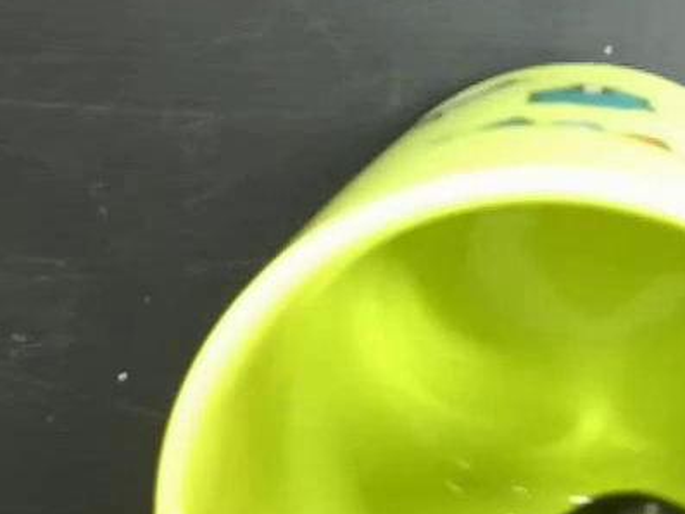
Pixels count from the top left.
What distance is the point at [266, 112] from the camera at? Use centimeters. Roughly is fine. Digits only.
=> 23
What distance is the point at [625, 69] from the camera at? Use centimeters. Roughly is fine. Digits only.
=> 22
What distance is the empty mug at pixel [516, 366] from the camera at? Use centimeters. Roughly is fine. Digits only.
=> 23
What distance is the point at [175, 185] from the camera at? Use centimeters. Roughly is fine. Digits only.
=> 23
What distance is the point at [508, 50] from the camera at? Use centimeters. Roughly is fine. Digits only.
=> 22
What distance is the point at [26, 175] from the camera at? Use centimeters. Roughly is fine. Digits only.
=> 24
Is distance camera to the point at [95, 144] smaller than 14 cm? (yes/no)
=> no
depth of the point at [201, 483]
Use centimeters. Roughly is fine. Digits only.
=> 15
